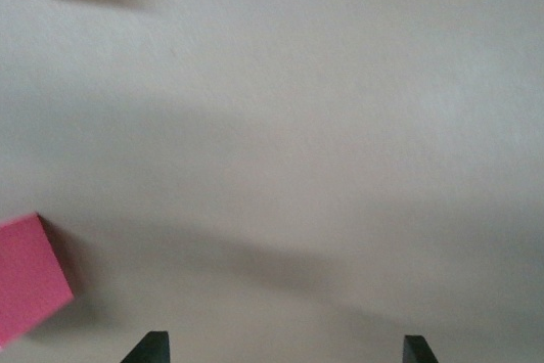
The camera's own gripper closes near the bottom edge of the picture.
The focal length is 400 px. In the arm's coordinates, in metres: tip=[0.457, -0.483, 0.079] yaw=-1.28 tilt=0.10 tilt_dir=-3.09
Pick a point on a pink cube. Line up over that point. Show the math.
Pink cube: pixel (26, 287)
Going straight down, the gripper lands at: (298, 279)
Error right in the image ≈ -0.154 m
Error up in the image ≈ 0.006 m (as if seen from straight overhead; perspective puts the point's pixel below the landing spot)
Image right, in the arm's axes = (cos(yaw), sin(yaw)) = (cos(-1.28), sin(-1.28)) = (0.287, -0.958)
Image up, in the arm's axes = (-sin(yaw), cos(yaw)) = (0.958, 0.287)
Move = error right × image right + error up × image up = -0.154 × (0.287, -0.958) + 0.006 × (0.958, 0.287) = (-0.038, 0.149) m
Target = tip + move = (0.457, -0.483) + (-0.038, 0.149) = (0.419, -0.334) m
Distance to move = √((-0.038)² + 0.149²) = 0.154 m
Lined up before the move (within 0.02 m)? 0.154 ≥ 0.02, so no
